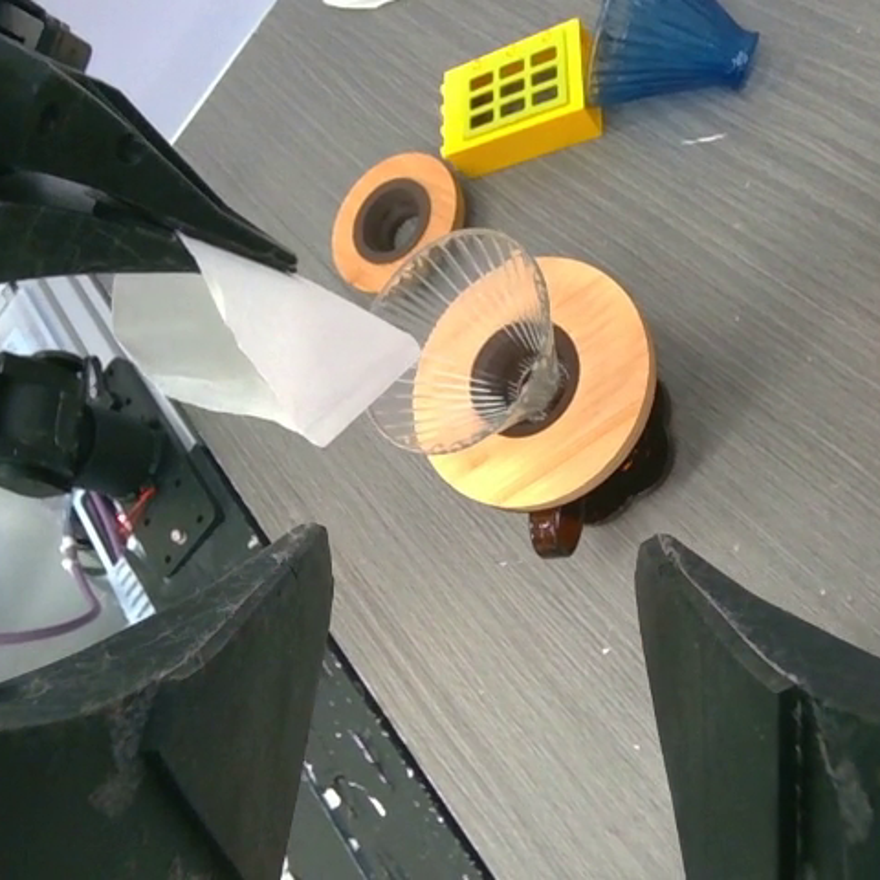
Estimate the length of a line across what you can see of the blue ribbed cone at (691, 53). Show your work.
Physical size ≈ 8.6 cm
Opposite edges: (594, 53), (754, 53)
Size in pixels = 754 - 594 = 160 px
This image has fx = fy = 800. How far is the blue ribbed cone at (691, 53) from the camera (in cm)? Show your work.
Depth = focal length * physical size / size in pixels = 800 * 8.6 / 160 = 43.0 cm
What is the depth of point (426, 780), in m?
0.453
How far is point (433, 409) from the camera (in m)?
0.376
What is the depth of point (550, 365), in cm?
32.7
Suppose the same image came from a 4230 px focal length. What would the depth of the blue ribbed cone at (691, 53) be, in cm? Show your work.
Depth = focal length * physical size / size in pixels = 4230 * 8.6 / 160 = 227.4 cm
